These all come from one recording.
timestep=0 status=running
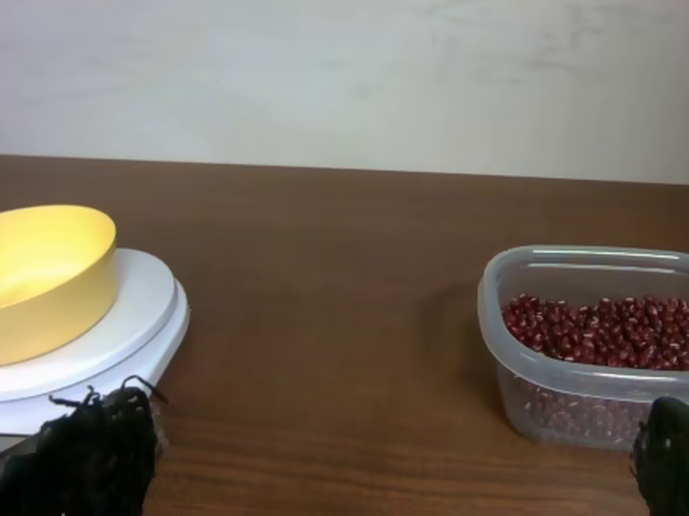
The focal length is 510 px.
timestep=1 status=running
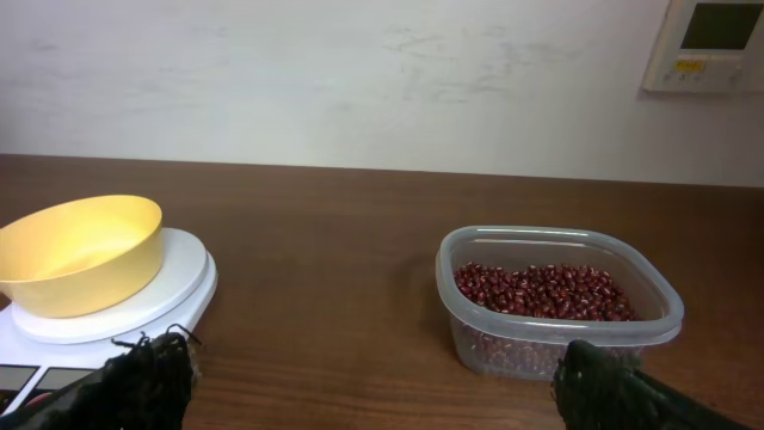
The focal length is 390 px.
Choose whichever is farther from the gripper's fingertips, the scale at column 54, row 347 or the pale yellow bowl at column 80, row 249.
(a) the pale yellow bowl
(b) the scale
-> (a) the pale yellow bowl
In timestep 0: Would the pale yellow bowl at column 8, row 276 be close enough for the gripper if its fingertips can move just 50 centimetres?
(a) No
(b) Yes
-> (b) Yes
